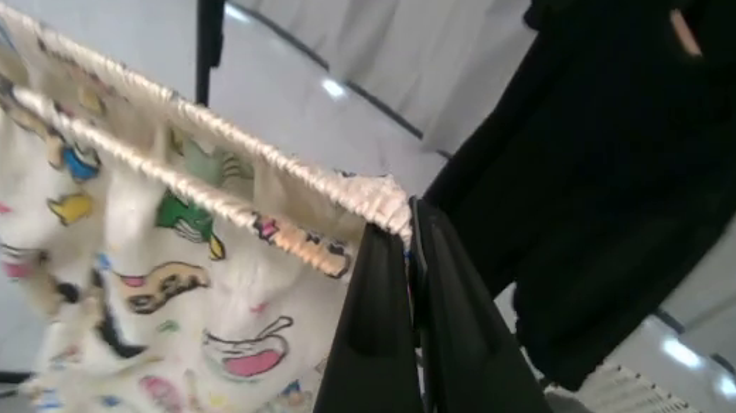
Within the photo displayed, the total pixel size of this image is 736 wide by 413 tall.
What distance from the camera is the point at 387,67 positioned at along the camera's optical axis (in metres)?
1.528

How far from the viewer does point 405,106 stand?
1554 mm

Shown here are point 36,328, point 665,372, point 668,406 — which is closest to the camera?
point 668,406

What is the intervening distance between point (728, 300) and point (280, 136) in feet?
4.556

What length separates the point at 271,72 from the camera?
60.80 inches

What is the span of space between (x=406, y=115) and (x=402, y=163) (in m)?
0.185

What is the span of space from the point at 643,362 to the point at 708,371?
241mm

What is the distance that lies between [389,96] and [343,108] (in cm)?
16.3

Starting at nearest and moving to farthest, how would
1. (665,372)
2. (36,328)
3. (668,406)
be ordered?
1. (668,406)
2. (36,328)
3. (665,372)

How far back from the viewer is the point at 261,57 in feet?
5.152

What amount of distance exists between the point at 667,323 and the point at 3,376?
1.738 meters

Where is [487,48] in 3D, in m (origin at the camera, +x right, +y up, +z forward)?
(0.333, 0.438, 1.293)

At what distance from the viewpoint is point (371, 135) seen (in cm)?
151.8

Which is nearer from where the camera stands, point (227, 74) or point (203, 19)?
point (203, 19)

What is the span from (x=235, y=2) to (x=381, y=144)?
0.741 m

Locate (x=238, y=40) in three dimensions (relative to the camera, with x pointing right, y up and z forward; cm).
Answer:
(-44.1, 56.7, 158.4)

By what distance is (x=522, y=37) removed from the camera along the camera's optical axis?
1.254 meters

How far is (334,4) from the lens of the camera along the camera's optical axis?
1477 millimetres

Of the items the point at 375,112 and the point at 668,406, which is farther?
the point at 375,112

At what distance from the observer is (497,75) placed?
1341 mm

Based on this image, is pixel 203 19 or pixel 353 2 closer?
pixel 203 19

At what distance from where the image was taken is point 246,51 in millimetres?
1567

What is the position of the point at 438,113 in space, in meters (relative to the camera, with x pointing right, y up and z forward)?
(0.219, 0.288, 1.444)
